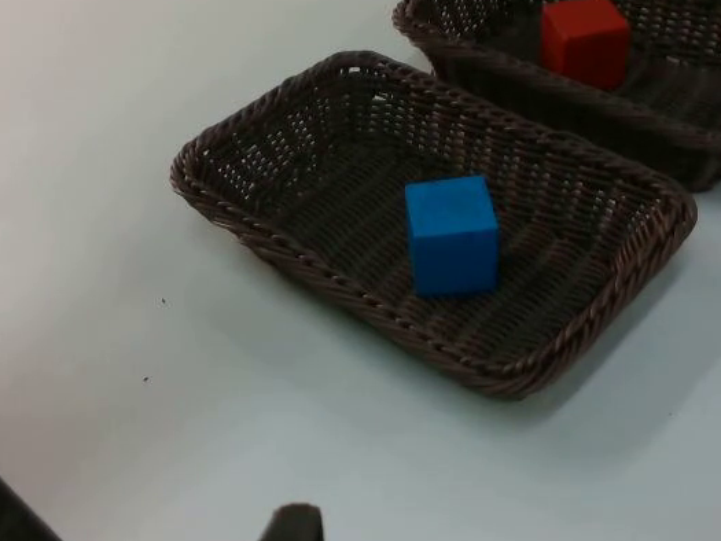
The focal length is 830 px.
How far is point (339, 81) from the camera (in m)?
0.606
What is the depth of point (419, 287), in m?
0.508
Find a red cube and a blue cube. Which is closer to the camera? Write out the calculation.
Red cube: at (585, 33), depth ≈ 59.6 cm
Blue cube: at (451, 216), depth ≈ 48.7 cm
Comparison: 48.7 < 59.6
Answer: blue cube
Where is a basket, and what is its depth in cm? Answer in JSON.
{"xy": [304, 172], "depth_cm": 59.9}
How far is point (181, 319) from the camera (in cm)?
53.3
